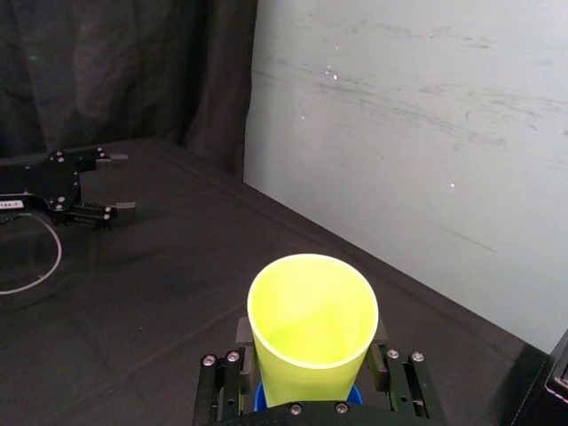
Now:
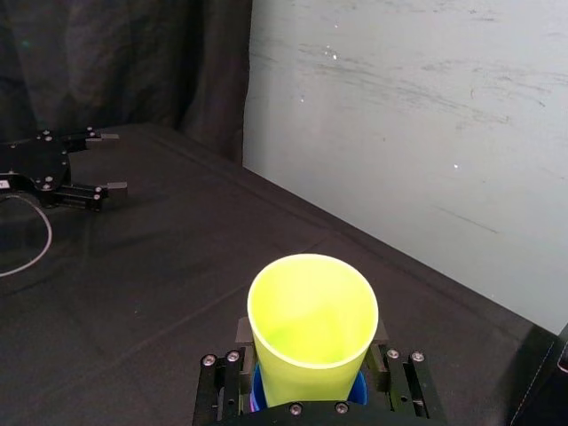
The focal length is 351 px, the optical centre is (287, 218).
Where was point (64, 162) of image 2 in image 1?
[75, 183]
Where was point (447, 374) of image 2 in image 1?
[442, 391]
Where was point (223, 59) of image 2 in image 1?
[226, 76]
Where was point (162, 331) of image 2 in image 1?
[167, 347]
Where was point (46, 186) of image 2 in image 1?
[59, 207]
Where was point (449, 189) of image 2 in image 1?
[446, 207]
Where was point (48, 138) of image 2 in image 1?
[60, 159]
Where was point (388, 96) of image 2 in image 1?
[386, 116]
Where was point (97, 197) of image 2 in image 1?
[106, 217]
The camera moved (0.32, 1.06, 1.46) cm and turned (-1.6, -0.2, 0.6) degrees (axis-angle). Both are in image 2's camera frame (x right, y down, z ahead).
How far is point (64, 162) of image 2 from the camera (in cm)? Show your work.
Same point in image 1: (75, 183)
Lens distortion: small
With the camera's turn undone = (75, 183) rotated by (1.6, 0.2, -0.6) degrees = (76, 175)
Disparity in y = 175 − 162 = 13 px
Pixels from centre = 175 − 218 = -43 px
Depth = (focal length × move down − pixels from centre × move ahead) ÷ disparity = (351 × 1.06 − (-43) × 1.46) ÷ 13 = (372.06 − (-62.78)) ÷ 13 = 434.84 ÷ 13 = 33.4 cm
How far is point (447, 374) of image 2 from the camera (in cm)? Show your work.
Same point in image 1: (442, 391)
Lens distortion: small
With the camera's turn undone = (442, 391) rotated by (1.6, 0.2, -0.6) degrees = (443, 378)
Disparity in x = 443 − 447 = -4 px, too small to triangulate
Depth by eye ≈ 30.9 cm
